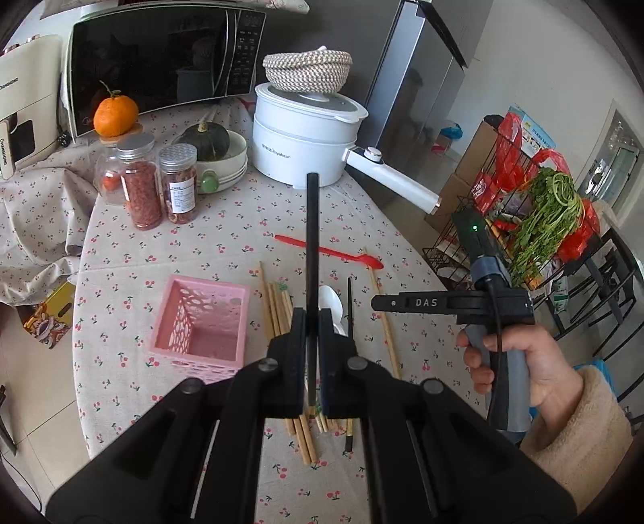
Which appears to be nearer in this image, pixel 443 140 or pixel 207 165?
pixel 207 165

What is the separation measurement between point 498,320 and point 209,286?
0.793 feet

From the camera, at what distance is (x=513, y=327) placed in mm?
141

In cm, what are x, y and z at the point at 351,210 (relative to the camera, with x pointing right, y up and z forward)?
(8.3, 8.8, 50.0)

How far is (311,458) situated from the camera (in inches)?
7.58

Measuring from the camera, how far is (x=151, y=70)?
31.1cm

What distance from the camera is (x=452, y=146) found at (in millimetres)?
2234

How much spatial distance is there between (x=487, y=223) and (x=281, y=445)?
1.774 feet

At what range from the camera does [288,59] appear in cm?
33.6

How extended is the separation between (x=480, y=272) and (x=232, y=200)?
0.404 meters

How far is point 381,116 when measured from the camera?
0.540 m

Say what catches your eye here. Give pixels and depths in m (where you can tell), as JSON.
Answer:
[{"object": "cream fleece sleeve", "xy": [579, 427]}, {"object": "black chopstick", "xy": [311, 242], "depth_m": 0.114}, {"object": "white electric pot", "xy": [305, 137], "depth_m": 0.404}, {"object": "pink openwork basket", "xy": [201, 323], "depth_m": 0.252}]

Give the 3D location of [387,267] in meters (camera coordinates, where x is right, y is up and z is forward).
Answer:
(0.133, -0.024, 0.416)

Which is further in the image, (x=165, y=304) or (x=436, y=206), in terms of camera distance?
(x=436, y=206)

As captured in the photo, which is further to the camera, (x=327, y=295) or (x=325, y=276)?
(x=325, y=276)

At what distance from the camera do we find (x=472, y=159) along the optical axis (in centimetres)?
87.3

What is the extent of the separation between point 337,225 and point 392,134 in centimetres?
37.3

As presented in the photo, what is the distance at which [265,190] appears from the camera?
0.474 m
